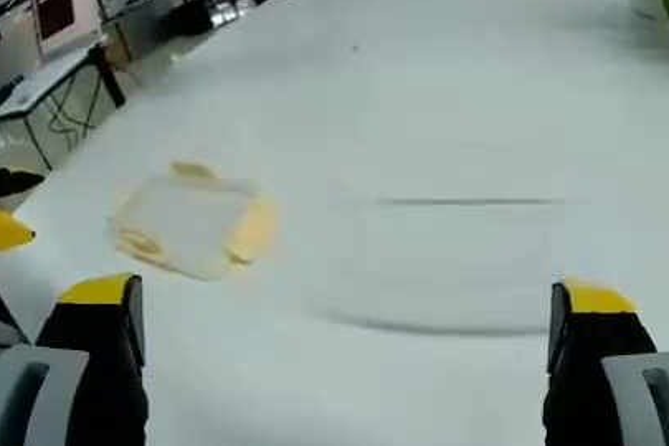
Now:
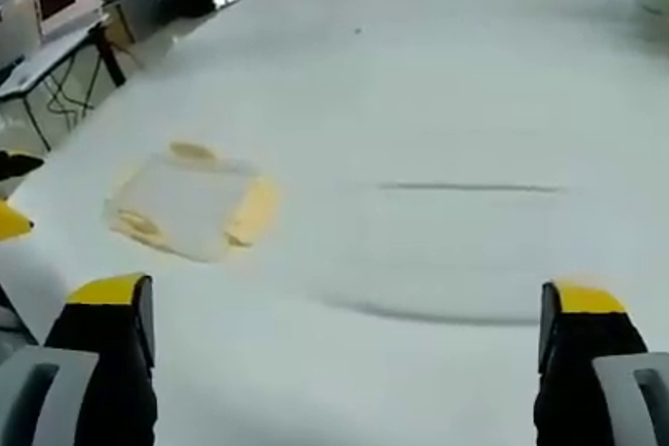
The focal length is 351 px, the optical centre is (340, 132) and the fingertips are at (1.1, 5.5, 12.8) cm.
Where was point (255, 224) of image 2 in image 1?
[255, 241]
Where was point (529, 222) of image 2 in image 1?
[528, 233]
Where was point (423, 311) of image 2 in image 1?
[424, 325]
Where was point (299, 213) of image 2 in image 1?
[299, 231]
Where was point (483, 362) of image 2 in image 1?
[485, 374]
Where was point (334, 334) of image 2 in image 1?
[335, 349]
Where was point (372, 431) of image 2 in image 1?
[374, 443]
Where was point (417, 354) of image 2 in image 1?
[419, 367]
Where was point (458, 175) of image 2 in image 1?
[456, 190]
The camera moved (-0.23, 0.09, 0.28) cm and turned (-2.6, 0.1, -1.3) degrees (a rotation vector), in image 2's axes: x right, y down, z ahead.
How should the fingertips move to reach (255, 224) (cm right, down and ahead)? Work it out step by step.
Same point in image 1: (255, 241)
Lens distortion: small
Without the rotation = (255, 241) rotated by (2.6, -0.1, 1.3) degrees = (253, 222)
Shift in x = 253 - 255 = -2 px, too small to triangulate
Estimated depth ~ 27.1 cm
Right of the camera ~ -6.9 cm
Down from the camera ~ 7.4 cm
Offset = (right, down, depth) - fingertips = (-6.9, 7.4, 27.1) - (1.1, 5.5, 12.8) = (-8.0, 1.9, 14.3) cm
Is that point where the fingertips would close? no
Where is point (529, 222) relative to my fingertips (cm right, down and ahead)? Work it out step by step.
Same point in image 1: (528, 233)
Lens distortion: too large to triangulate
Estimated depth ~ 21.9 cm
Right of the camera ~ 13.5 cm
Down from the camera ~ 6.4 cm
Offset = (right, down, depth) - fingertips = (13.5, 6.4, 21.9) - (1.1, 5.5, 12.8) = (12.4, 0.9, 9.1) cm
Is that point where the fingertips would close? no
